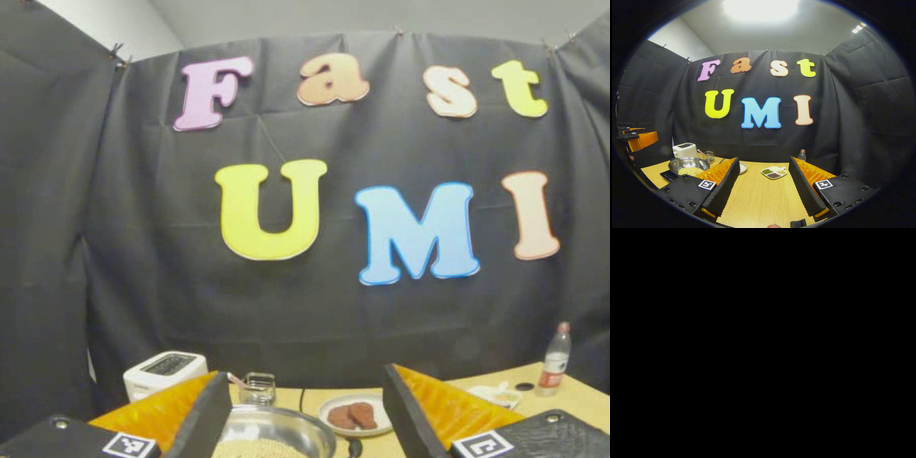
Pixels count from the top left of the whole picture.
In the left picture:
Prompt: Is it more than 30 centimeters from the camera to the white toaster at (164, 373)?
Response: Yes

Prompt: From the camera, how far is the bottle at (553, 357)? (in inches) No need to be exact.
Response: Looks like 22 inches.

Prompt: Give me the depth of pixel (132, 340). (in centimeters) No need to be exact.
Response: Somewhere near 95 centimeters.

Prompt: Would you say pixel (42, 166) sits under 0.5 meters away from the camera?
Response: No

